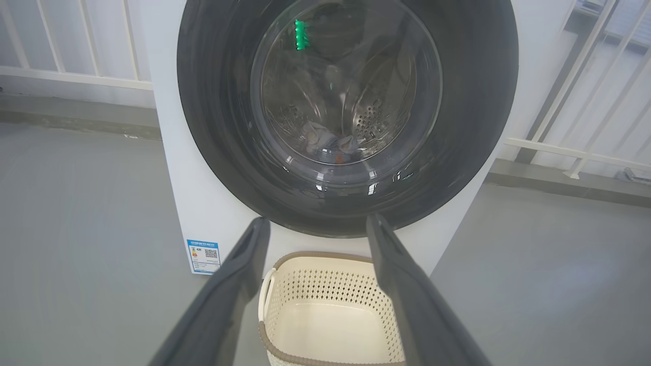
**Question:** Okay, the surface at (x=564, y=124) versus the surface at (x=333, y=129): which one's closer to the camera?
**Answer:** surface at (x=333, y=129)

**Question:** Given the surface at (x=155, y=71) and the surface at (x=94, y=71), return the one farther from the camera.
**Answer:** surface at (x=94, y=71)

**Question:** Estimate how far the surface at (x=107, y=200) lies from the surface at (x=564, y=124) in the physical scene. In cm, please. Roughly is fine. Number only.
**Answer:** 198

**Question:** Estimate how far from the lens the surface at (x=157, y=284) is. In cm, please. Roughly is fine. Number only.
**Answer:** 56

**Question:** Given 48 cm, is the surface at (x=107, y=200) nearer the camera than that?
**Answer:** No.

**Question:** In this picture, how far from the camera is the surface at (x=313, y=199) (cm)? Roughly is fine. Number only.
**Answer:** 44

